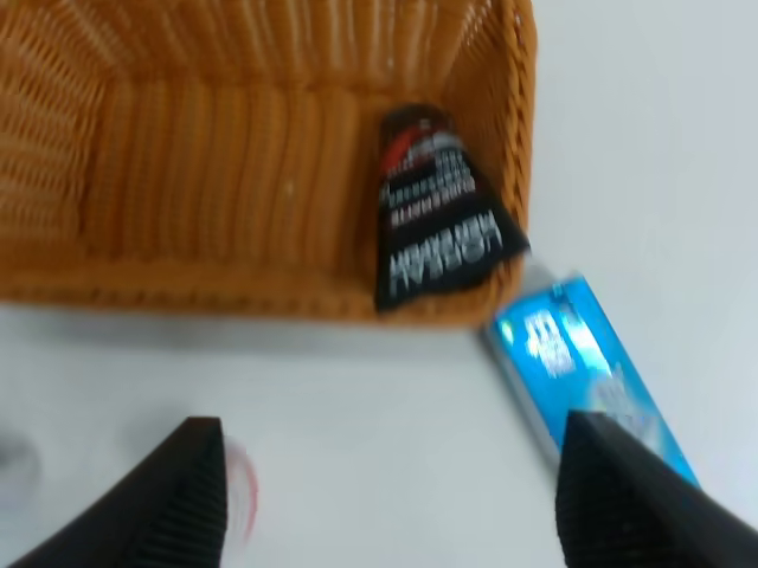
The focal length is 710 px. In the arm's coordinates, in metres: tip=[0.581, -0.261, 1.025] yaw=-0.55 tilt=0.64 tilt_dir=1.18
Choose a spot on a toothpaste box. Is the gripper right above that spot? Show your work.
Toothpaste box: pixel (564, 360)
Going straight down, the gripper lands at: (443, 465)
Offset right in the picture ≈ 0.065 m
Offset up in the picture ≈ 0.053 m
Picture right, in the arm's axes = (cos(yaw), sin(yaw)) = (cos(-0.55), sin(-0.55)) = (0.853, -0.523)
Picture up, in the arm's axes = (-sin(yaw), cos(yaw)) = (0.523, 0.853)
Move = offset right · picture right + offset up · picture up = 0.065 · (0.853, -0.523) + 0.053 · (0.523, 0.853) = (0.083, 0.011) m
New position = tip + move = (0.581, -0.261) + (0.083, 0.011) = (0.664, -0.250) m
Length of the move = √(0.083² + 0.011²) = 0.084 m
Lined up (within 0.02 m)? 0.084 ≥ 0.02, so no
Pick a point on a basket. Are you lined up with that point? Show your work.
Basket: pixel (191, 141)
Going straight down, the gripper lands at: (443, 465)
Offset right in the picture ≈ -0.150 m
Offset up in the picture ≈ 0.195 m
Picture right, in the arm's axes = (cos(yaw), sin(yaw)) = (cos(-0.55), sin(-0.55)) = (0.853, -0.523)
Picture up, in the arm's axes = (-sin(yaw), cos(yaw)) = (0.523, 0.853)
Move = offset right · picture right + offset up · picture up = -0.150 · (0.853, -0.523) + 0.195 · (0.523, 0.853) = (-0.026, 0.245) m
New position = tip + move = (0.581, -0.261) + (-0.026, 0.245) = (0.555, -0.016) m
Length of the move = √((-0.026)² + 0.245²) = 0.246 m
Lined up (within 0.02 m)? 0.246 ≥ 0.02, so no
